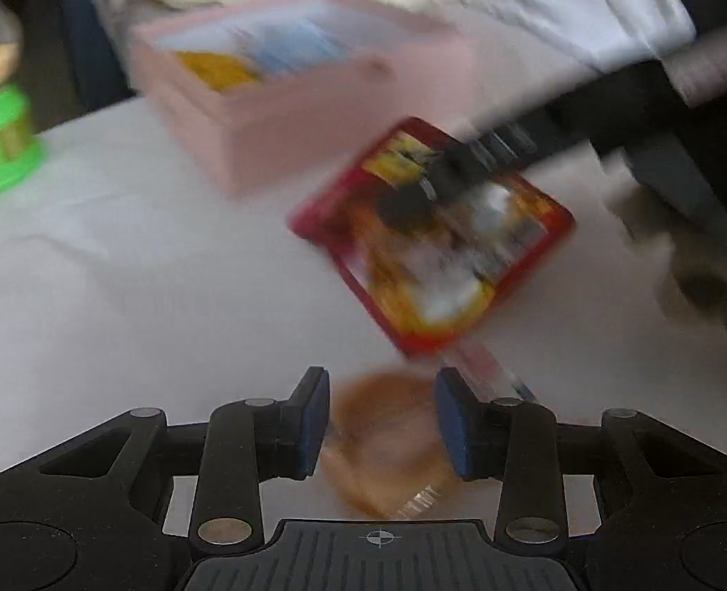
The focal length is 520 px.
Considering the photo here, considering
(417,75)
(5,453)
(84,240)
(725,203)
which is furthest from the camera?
(417,75)

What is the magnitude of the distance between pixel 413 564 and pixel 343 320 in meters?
0.179

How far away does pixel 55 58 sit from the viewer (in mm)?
1907

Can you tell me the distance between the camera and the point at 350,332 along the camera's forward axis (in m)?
0.230

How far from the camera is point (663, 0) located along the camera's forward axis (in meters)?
0.670

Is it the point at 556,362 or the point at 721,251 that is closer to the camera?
the point at 721,251

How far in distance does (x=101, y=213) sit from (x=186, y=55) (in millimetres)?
144

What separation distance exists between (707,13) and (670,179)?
0.054m

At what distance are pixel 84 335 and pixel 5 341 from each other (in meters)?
0.047

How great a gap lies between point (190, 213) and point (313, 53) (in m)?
0.147

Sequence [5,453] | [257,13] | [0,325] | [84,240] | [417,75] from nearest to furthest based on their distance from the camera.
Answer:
[5,453] → [0,325] → [84,240] → [417,75] → [257,13]

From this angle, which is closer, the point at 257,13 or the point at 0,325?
the point at 0,325

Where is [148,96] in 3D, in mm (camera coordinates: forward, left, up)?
(367, 171, 153)

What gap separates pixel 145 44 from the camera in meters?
0.327

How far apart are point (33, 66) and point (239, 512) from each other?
2586 mm

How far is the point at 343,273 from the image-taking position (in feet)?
0.819

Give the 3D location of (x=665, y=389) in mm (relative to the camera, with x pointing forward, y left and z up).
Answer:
(203, -133, -44)

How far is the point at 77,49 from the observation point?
4.112ft

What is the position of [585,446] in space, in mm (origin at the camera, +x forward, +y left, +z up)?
(88, -41, -29)

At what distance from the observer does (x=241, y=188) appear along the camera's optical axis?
0.296 meters

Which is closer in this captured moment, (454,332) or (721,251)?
(721,251)

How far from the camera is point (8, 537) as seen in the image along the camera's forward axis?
5.3cm

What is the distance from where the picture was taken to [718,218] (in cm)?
13.9
